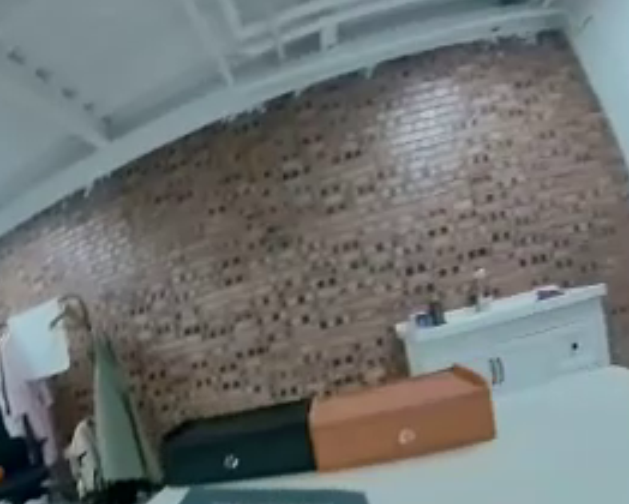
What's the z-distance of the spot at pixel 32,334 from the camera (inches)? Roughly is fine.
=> 74 inches
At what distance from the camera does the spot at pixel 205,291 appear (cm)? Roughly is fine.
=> 227 centimetres
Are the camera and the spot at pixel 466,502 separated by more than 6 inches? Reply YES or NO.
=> YES
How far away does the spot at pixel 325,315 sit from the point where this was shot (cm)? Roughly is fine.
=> 219 centimetres
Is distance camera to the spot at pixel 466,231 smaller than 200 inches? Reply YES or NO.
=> YES
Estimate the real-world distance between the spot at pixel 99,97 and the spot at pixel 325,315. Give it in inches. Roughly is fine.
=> 85 inches
